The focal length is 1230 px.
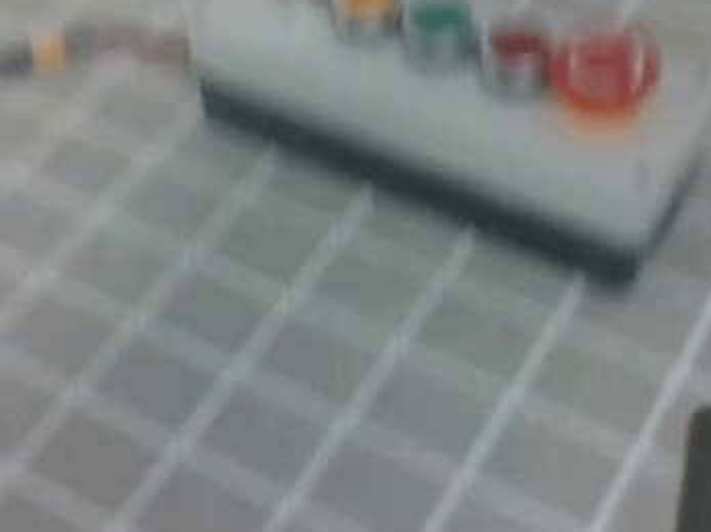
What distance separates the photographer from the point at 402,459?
1.475ft

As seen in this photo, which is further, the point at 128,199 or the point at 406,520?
the point at 128,199

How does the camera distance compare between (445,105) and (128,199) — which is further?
(128,199)

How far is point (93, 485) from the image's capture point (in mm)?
448

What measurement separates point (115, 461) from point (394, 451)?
102 mm

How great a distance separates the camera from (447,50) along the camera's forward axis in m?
0.472

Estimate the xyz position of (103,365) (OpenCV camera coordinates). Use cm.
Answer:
(-9.8, 3.9, 47.9)

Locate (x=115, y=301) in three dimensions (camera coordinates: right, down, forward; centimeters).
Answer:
(-9.7, 1.5, 49.6)

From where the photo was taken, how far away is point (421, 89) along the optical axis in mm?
471

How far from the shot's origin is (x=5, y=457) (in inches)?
17.96

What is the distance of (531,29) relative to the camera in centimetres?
46.9

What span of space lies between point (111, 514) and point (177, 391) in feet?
0.177

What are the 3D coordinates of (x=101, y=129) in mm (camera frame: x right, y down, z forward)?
(-114, -62, 554)

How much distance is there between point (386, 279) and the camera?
1.637 feet

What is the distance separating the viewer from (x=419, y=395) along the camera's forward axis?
18.31 inches

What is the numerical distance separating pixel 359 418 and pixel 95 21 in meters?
0.259

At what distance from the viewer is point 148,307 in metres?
0.494

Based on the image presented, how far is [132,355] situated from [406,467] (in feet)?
0.385

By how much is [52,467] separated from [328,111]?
175 millimetres

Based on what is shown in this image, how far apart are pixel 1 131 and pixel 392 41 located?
0.626 feet
